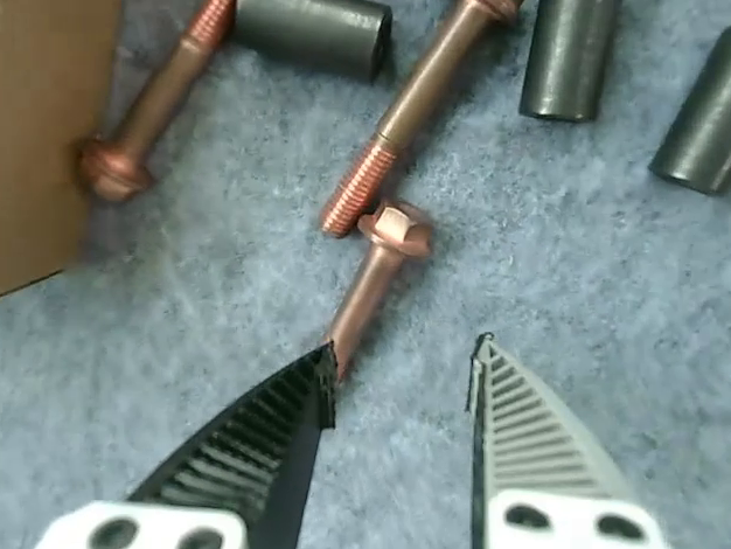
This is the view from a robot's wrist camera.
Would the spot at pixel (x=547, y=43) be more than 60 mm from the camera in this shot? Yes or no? yes
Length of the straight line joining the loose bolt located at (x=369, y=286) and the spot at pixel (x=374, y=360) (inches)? 1.1 in
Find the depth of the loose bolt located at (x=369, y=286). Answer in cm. 13.8 cm
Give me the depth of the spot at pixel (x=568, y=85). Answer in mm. 116 mm
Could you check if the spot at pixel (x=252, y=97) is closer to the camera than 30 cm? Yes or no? yes
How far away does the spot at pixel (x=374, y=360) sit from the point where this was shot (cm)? 15.4 cm
